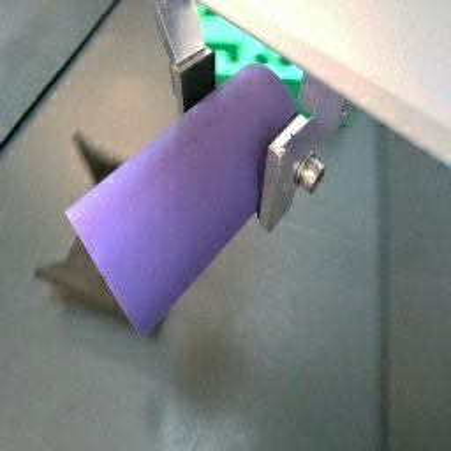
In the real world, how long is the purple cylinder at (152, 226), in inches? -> About 3.3 inches.
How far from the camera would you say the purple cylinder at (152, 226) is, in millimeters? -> About 102 millimeters.
